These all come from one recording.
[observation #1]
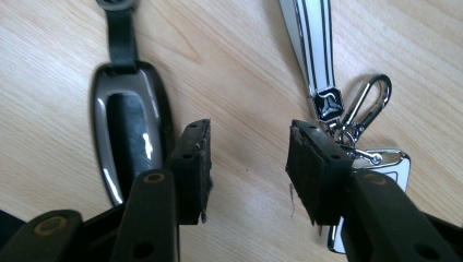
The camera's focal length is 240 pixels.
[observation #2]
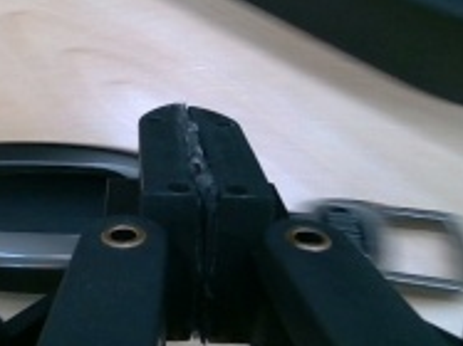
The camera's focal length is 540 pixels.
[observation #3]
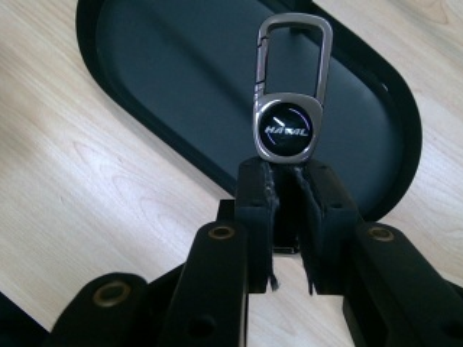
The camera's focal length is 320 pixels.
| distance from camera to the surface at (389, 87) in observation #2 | 17.5 centimeters |
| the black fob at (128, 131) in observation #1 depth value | 11.7 centimeters |
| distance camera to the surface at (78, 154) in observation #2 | 12.1 centimeters |
